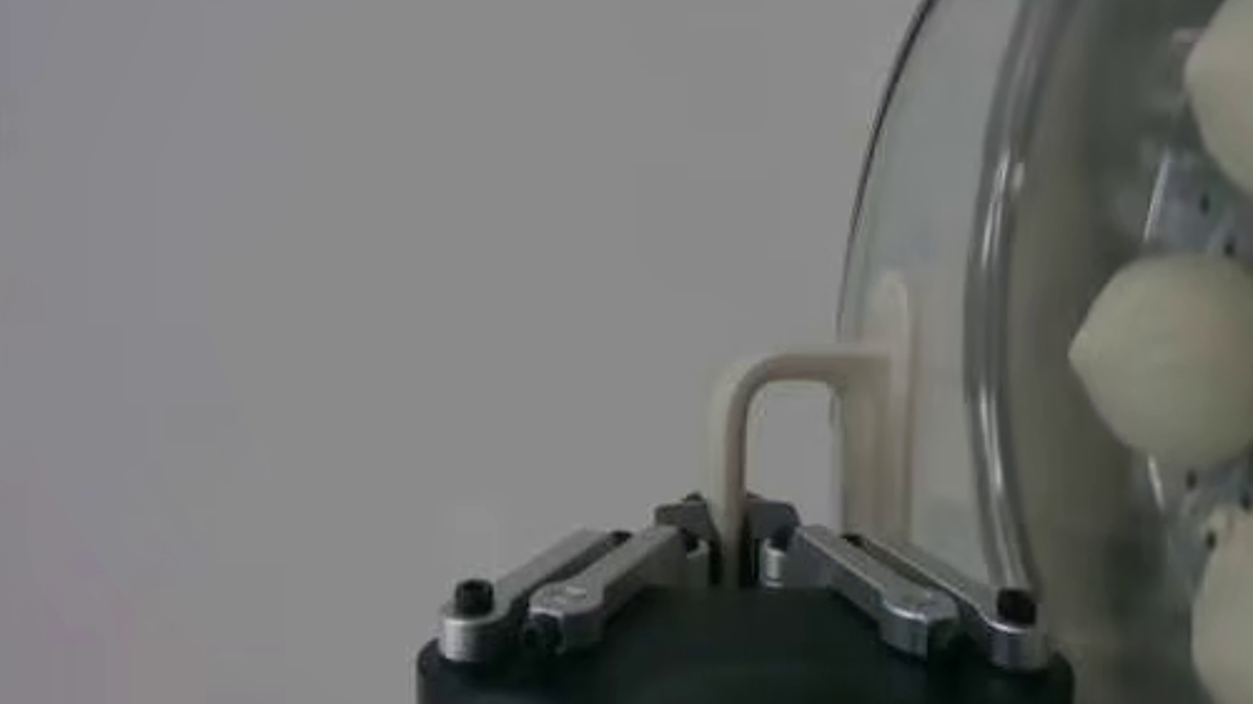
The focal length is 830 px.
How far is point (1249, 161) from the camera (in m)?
0.22
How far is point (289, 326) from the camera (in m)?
0.56
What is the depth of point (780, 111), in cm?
53.8
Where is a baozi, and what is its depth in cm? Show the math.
Pixel: (1176, 359)
Edge pixels: (1174, 254), (1174, 467)
Span in the image = 467 - 254 = 213 px
Physical span: about 7.1 cm
Distance = focal length * physical span / span in the image = 830 * 7.1 / 213 = 27.7 cm
